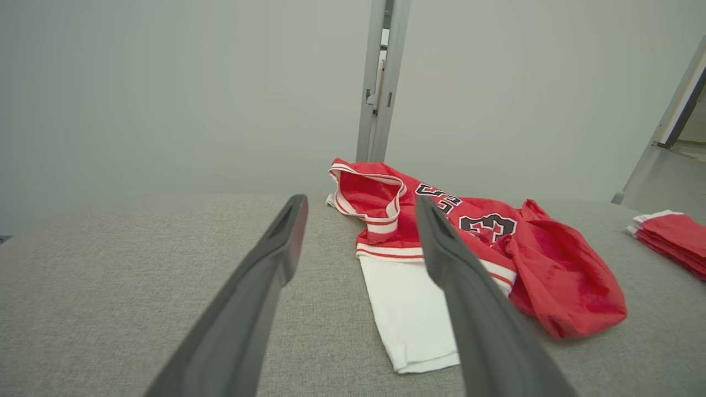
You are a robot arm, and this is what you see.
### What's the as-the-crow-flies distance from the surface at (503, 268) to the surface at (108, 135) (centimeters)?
About 82.2 cm

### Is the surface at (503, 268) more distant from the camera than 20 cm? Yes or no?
Yes

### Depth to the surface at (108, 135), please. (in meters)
About 0.612 m

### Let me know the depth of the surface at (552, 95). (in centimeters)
About 71.4 cm

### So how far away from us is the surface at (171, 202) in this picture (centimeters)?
About 37.9 cm

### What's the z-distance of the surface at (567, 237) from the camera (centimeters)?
About 30.6 cm

